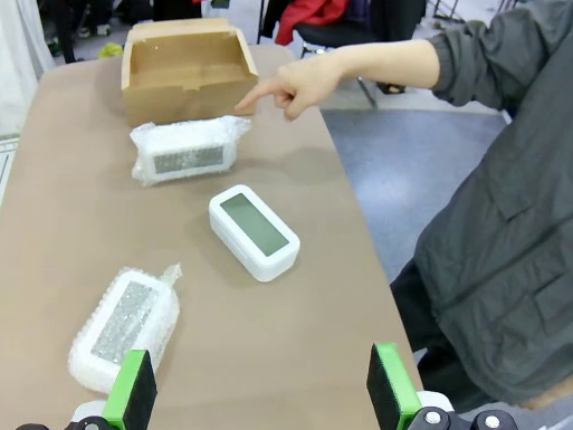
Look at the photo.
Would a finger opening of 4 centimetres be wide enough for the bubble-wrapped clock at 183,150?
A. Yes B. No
B
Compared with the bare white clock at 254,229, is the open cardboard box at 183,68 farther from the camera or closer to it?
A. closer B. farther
B
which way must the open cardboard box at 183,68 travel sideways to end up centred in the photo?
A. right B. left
A
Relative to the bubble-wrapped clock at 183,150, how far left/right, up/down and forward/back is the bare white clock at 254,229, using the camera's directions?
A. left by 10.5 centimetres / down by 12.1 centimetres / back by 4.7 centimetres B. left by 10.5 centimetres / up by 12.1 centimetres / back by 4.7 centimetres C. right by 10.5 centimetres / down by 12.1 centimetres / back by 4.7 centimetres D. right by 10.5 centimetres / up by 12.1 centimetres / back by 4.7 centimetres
C
